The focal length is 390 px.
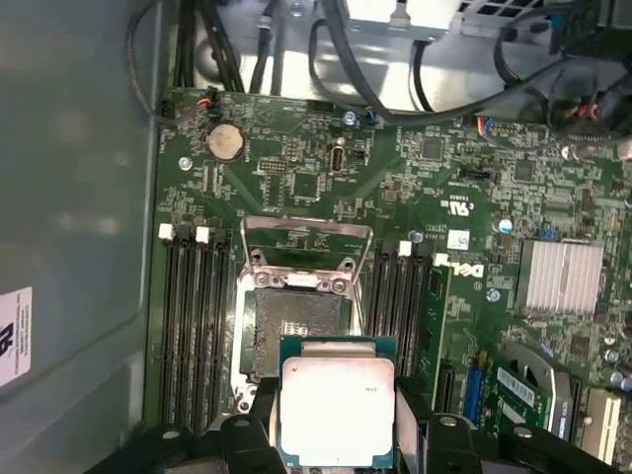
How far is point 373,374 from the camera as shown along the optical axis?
14.7cm

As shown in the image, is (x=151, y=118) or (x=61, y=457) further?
(x=151, y=118)

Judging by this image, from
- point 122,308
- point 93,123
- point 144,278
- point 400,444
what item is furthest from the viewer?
point 144,278

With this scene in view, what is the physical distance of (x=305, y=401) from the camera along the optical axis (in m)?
0.15

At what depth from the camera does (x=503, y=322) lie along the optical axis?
24.7 cm

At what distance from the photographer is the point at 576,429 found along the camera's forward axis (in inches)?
10.05

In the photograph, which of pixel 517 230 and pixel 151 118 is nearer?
pixel 151 118

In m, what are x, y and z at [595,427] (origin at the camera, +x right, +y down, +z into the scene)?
(0.182, 0.119, 0.250)

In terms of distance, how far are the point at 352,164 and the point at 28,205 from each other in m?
0.16

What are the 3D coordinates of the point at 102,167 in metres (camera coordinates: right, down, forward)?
(-0.095, -0.034, 0.174)

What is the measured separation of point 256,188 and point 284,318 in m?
0.08

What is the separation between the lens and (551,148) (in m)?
0.24

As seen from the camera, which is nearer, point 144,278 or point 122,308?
point 122,308

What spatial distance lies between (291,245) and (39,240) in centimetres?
13.2

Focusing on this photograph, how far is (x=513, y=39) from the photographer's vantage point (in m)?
0.25

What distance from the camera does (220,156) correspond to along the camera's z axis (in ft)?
0.74

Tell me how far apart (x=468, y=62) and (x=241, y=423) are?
9.65 inches

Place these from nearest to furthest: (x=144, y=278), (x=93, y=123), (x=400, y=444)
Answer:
(x=400, y=444), (x=93, y=123), (x=144, y=278)

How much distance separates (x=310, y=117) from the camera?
0.23 metres

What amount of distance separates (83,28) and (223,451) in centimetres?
16.1

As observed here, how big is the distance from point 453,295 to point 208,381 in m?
0.16

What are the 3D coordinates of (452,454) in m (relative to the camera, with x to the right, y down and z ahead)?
(0.033, 0.050, 0.091)

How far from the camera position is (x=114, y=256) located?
0.637 feet
